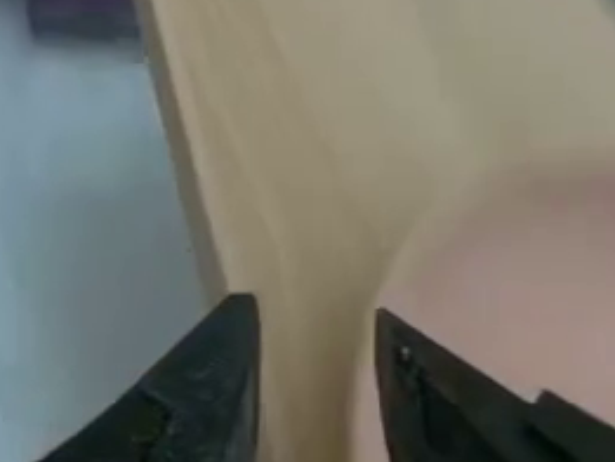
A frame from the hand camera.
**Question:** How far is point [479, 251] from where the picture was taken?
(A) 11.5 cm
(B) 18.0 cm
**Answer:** (B) 18.0 cm

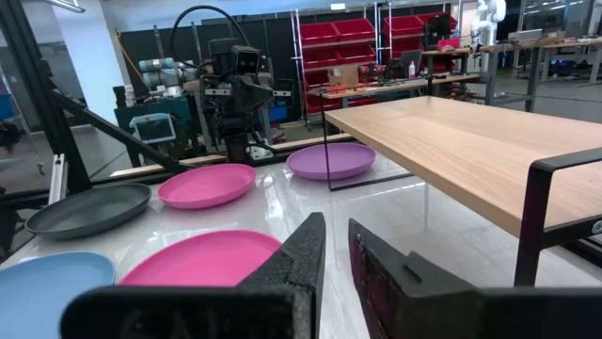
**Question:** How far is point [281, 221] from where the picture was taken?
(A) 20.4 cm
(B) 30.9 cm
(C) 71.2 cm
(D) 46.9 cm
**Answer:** (D) 46.9 cm

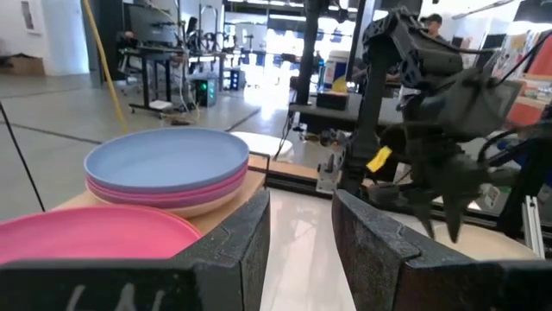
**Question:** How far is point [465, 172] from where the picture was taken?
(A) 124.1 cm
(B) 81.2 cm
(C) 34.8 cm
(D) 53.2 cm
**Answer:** (C) 34.8 cm

